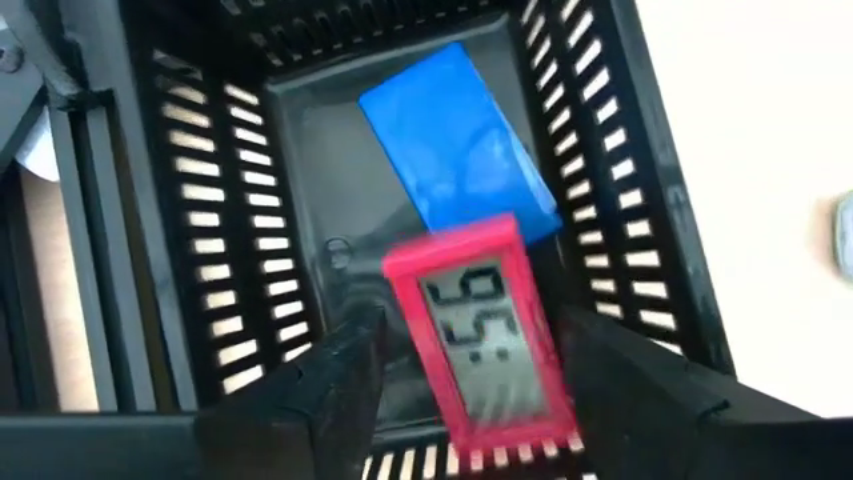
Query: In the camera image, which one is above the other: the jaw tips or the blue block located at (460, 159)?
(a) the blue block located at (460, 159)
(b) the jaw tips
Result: a
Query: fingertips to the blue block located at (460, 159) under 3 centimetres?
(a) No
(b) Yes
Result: a
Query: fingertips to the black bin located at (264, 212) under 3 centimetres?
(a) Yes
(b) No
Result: b
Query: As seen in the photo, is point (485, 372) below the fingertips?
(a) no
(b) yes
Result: b
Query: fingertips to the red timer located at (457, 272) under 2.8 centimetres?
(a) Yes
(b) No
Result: a
